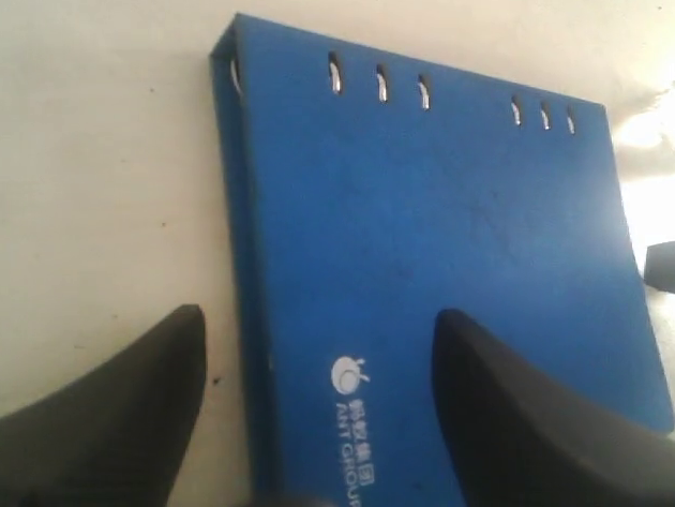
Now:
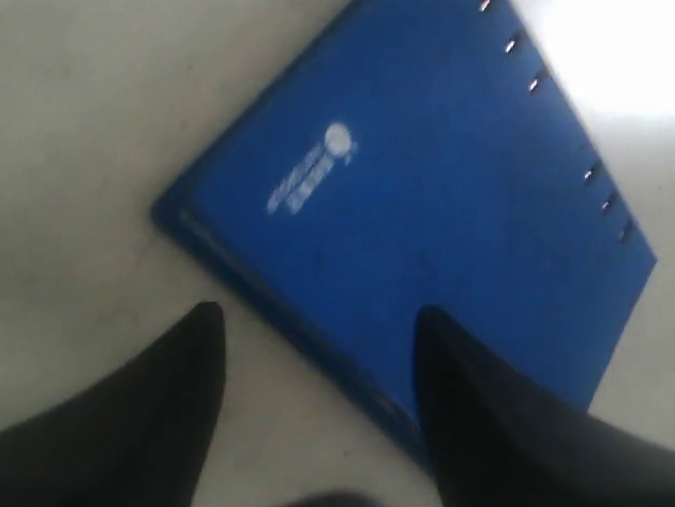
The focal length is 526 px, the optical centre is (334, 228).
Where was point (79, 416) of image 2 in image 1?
on the gripper
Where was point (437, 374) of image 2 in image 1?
on the gripper
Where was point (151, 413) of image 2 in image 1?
on the gripper
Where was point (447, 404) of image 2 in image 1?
on the gripper
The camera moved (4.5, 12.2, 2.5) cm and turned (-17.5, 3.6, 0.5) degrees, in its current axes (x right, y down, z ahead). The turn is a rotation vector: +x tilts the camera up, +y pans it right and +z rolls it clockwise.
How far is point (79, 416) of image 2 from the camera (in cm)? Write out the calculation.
Same point in image 1: it moves with the camera, so can't triangulate
Estimated depth: about 6.9 cm
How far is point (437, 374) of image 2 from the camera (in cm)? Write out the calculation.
Same point in image 1: it moves with the camera, so can't triangulate
Estimated depth: about 10.6 cm
